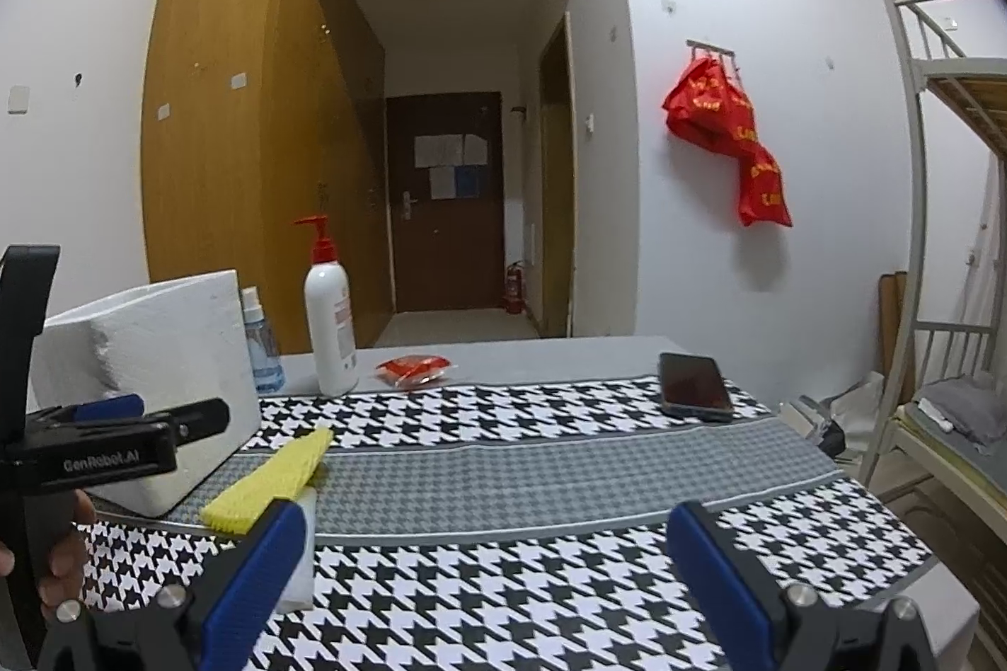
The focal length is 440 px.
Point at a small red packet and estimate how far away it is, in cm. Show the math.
Location: (411, 370)
Edge pixels: (382, 379), (448, 360)
Apparent size = sqrt((448 - 382)^2 + (379 - 360)^2) = 69 px
Actual size: about 8.1 cm
Depth = focal length * actual size / apparent size = 440 * 8.1 / 69 = 51.7 cm
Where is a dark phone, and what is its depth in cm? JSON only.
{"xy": [694, 389], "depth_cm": 42.6}
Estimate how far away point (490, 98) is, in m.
3.32
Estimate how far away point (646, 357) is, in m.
0.55
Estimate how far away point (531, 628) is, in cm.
19.3
